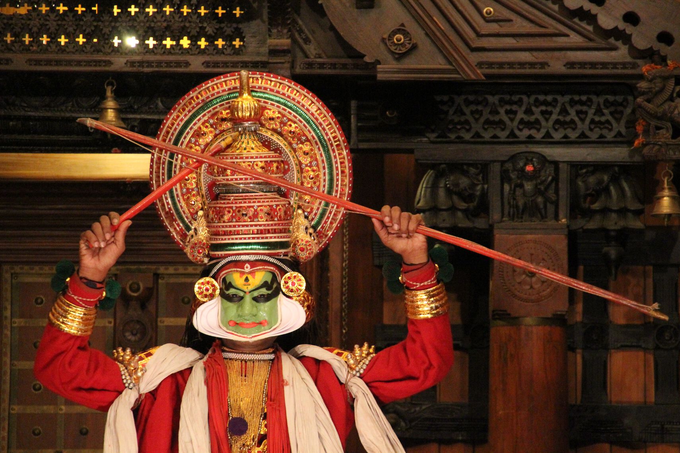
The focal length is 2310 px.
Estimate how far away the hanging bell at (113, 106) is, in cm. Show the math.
Endpoints: (110, 78), (121, 127)
True size ≈ 20.3 cm
Size in pixels = sqrt((121 - 110)^2 + (127 - 78)^2) = 50 px
Depth = focal length * true size / size in pixels = 2310 * 20.3 / 50 = 937.9 cm
